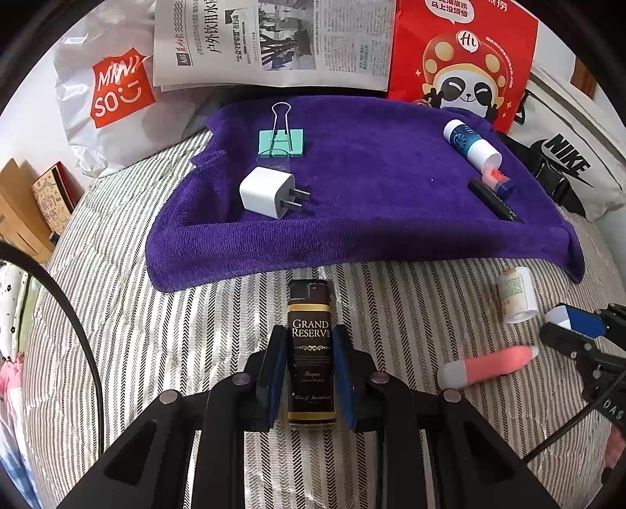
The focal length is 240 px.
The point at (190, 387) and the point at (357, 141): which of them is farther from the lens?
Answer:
point at (357, 141)
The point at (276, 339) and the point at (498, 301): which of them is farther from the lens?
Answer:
point at (498, 301)
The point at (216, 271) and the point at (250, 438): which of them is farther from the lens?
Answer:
point at (216, 271)
